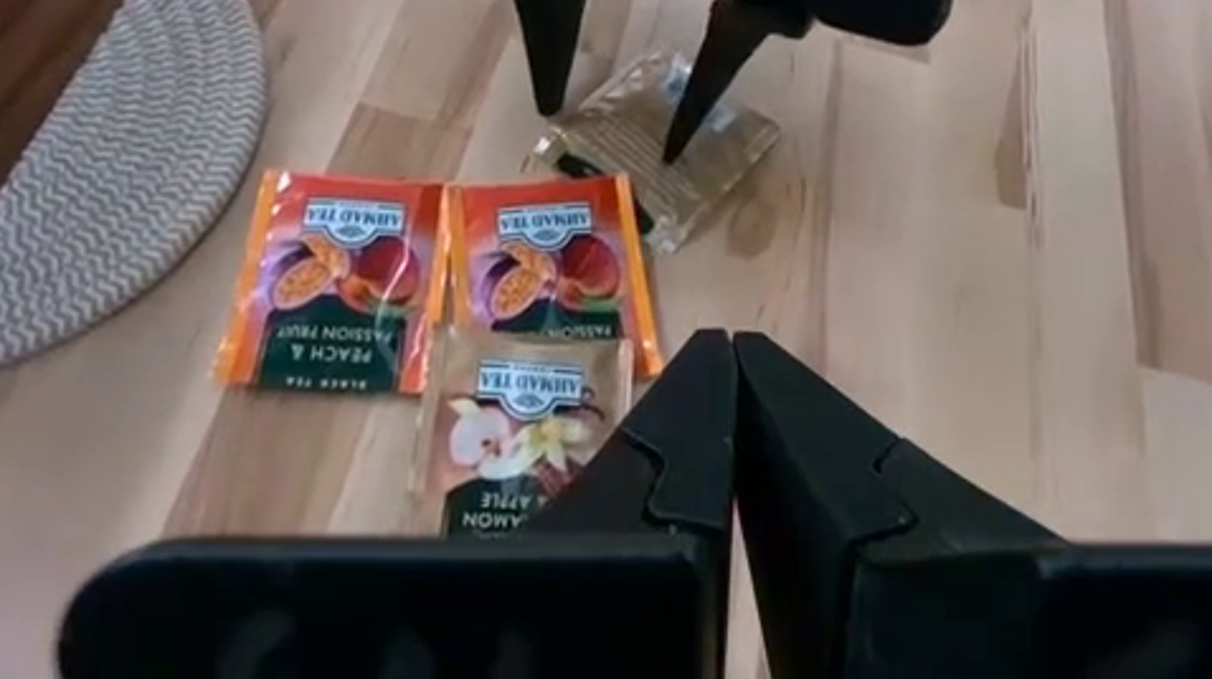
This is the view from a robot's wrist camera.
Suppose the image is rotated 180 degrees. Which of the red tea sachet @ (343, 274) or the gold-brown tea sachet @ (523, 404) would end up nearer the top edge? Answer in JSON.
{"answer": "the gold-brown tea sachet"}
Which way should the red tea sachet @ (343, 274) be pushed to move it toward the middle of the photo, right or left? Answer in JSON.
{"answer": "right"}
